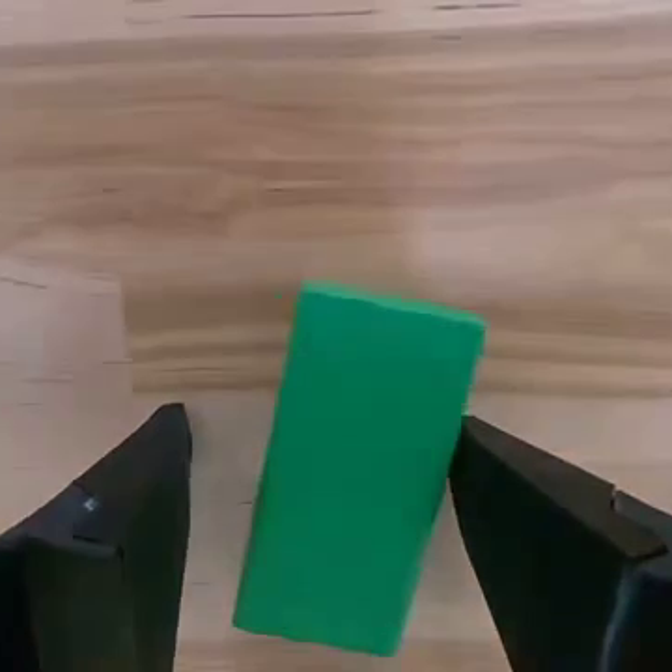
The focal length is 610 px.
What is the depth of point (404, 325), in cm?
9.0
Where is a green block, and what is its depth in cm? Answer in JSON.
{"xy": [383, 351], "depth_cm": 9.1}
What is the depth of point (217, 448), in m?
0.108
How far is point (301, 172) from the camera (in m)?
0.098
